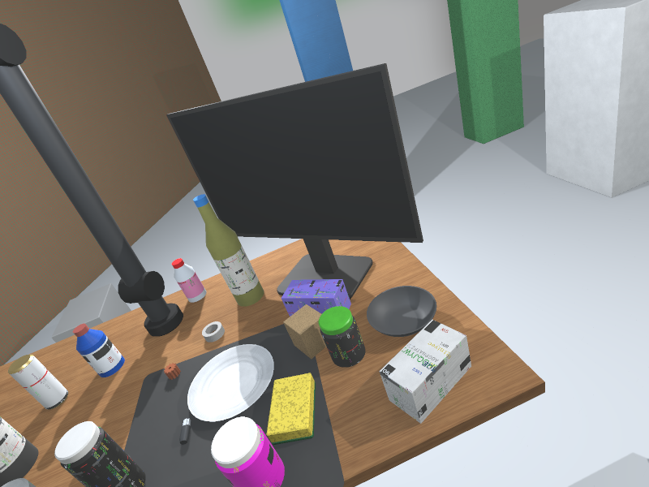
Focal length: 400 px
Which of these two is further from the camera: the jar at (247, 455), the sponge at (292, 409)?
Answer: My answer is the sponge.
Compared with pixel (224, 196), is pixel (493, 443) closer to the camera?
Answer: No.
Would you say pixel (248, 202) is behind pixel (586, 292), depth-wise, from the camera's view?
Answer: No.
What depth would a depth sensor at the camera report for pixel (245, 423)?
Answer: It's 0.585 m away.
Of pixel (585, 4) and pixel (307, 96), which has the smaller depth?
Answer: That would be pixel (307, 96).
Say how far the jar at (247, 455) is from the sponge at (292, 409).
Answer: Close to 0.144 m.
